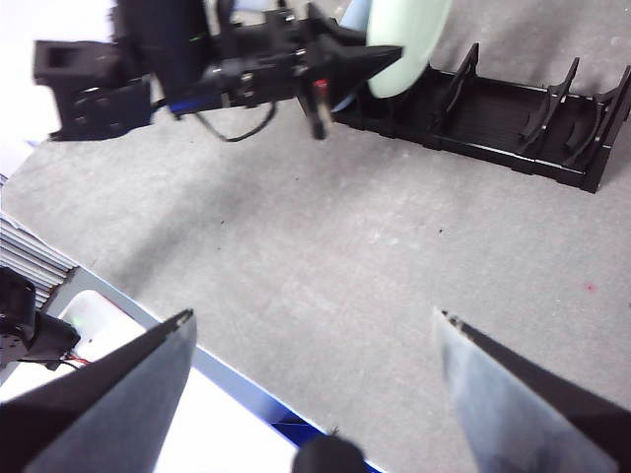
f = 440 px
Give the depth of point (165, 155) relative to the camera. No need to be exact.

Looks like 729 mm.

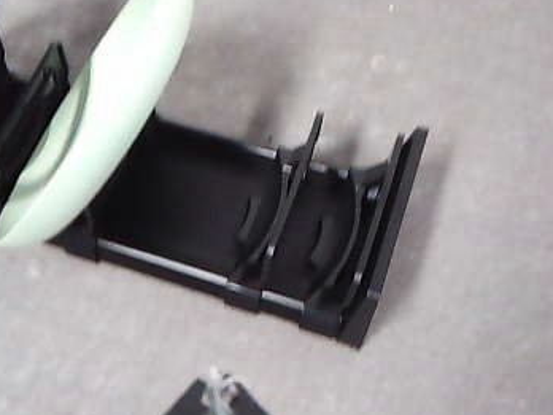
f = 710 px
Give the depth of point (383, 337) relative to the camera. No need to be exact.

Looks like 454 mm.

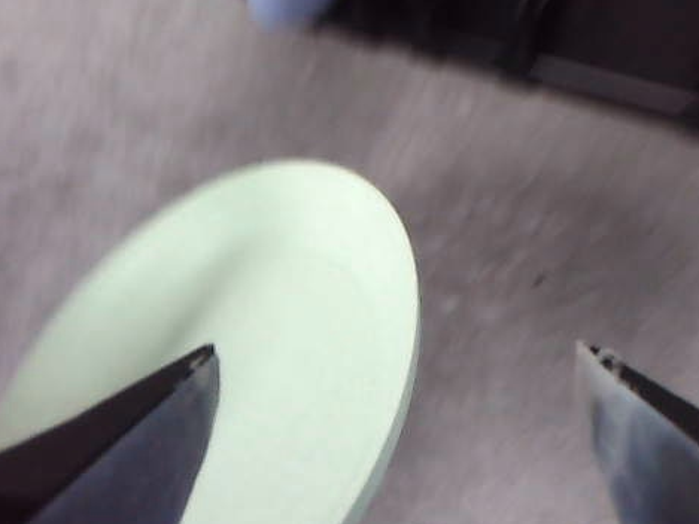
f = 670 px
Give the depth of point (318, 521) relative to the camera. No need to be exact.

Looks like 226 mm.

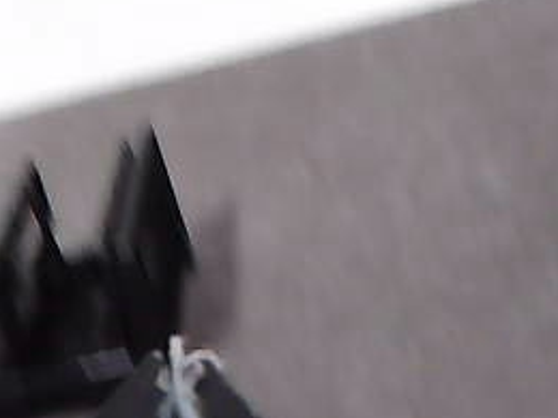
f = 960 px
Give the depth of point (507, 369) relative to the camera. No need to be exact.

Looks like 389 mm.

